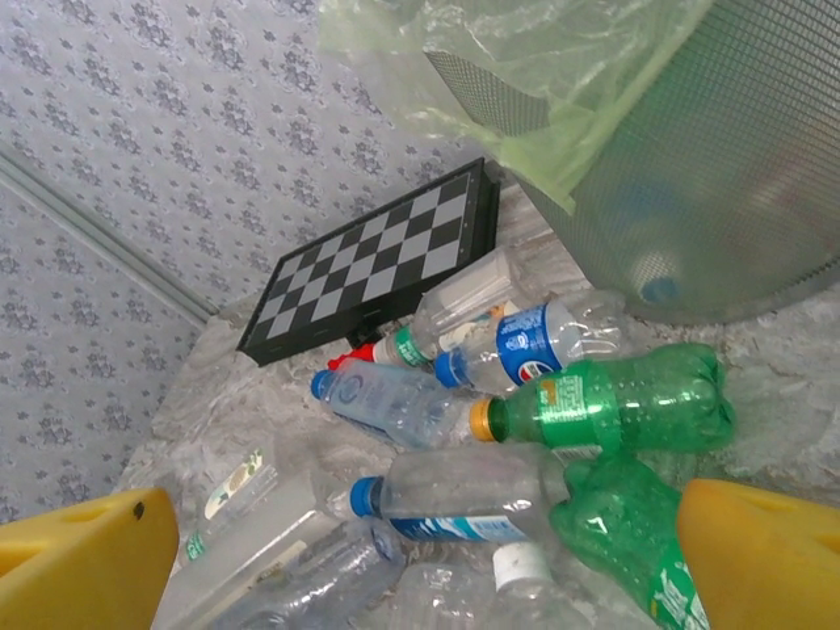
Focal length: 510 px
[request] False or true: from the camera, it is false that the green bottle at (658, 400) is left of the yellow cap at (479, 414)? Format: JSON
[reply] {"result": "true"}
[request] If this photo were flipped top-to-bottom, would the green bottle at (658, 400) be to the right or left of the yellow cap at (479, 414)? Format: JSON
[reply] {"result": "right"}
[request] Which way, right or left, would I slide the gripper in a photo edit to move it away from the blue cap at (365, 488)? Format: JSON
[reply] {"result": "right"}
